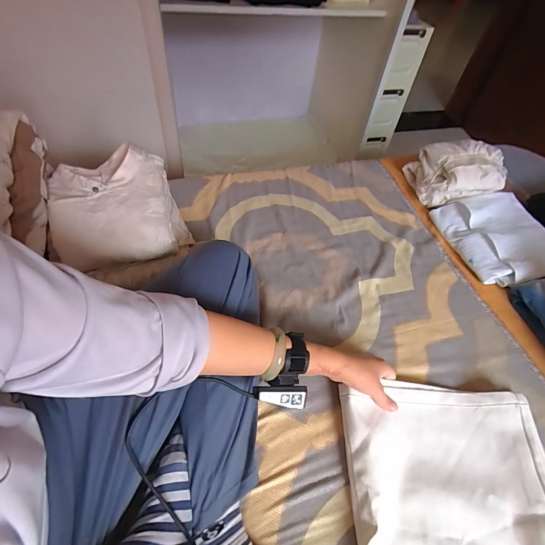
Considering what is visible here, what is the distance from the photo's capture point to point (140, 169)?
0.629 meters

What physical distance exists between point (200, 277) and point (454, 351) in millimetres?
469

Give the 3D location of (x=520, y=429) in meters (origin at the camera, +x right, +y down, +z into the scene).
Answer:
(0.373, 0.237, 0.489)

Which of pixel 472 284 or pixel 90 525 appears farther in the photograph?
pixel 472 284

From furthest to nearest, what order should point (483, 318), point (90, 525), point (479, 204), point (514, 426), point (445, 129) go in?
point (445, 129) > point (479, 204) > point (483, 318) > point (514, 426) > point (90, 525)

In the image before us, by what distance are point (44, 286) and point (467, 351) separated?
64.6cm

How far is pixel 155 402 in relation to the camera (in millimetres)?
410

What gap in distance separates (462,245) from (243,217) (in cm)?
50.1

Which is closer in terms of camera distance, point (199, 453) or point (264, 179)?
point (199, 453)

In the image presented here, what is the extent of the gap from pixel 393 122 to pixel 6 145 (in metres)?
1.465

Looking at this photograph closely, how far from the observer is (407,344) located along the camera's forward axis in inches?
23.23

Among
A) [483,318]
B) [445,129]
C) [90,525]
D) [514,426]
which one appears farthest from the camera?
[445,129]

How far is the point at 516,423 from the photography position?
1.622ft

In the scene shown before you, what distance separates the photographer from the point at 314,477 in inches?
18.11

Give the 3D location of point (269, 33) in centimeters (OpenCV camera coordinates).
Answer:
(-1.1, -91.2, 123.7)

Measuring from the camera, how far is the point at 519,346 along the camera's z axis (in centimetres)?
61.2

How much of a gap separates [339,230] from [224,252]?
34.8 centimetres

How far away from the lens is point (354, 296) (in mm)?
642

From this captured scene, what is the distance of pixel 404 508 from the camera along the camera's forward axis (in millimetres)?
438

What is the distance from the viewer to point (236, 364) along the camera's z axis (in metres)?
0.399

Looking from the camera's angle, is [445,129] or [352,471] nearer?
[352,471]

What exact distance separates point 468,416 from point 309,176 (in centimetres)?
63.4

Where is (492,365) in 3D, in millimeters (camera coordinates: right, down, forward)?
(394, 166, 582)
